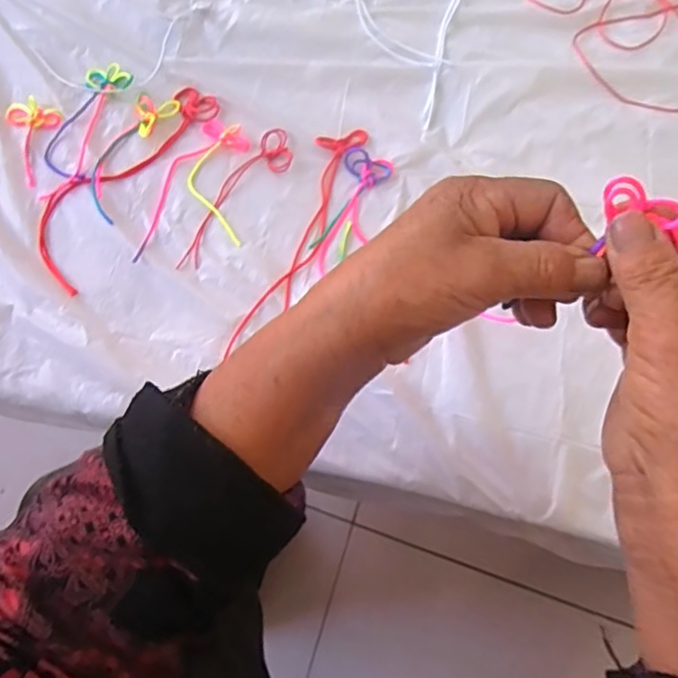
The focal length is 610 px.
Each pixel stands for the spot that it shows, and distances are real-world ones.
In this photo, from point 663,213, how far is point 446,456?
210mm

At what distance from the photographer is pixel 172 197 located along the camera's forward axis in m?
0.449

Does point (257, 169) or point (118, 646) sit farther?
point (257, 169)

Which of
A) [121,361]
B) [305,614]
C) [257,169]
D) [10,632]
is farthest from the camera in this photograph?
[305,614]

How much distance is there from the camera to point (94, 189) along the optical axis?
0.446 metres

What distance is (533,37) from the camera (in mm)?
483

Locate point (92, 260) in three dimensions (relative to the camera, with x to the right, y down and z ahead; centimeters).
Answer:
(-18.3, -5.8, 43.5)

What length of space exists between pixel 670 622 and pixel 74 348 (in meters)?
0.358

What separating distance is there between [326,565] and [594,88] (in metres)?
0.605

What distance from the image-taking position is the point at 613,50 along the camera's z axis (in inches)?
19.02

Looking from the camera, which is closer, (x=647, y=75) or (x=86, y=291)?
(x=86, y=291)

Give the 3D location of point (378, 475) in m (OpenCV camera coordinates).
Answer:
(0.024, 0.087, 0.405)

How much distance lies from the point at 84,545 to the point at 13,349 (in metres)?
0.219

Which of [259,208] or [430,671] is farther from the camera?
[430,671]

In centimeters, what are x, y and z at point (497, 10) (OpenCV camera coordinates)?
(12.9, -26.8, 48.8)

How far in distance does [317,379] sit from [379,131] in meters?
0.276

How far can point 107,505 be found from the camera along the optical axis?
25.5 cm

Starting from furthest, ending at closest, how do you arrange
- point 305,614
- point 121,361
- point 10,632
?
point 305,614 → point 121,361 → point 10,632

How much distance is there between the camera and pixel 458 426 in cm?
41.4

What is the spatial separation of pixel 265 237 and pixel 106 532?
0.250 meters

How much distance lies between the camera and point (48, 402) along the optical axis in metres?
0.415

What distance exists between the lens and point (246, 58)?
47.8 cm

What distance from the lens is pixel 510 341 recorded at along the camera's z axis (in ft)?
1.395
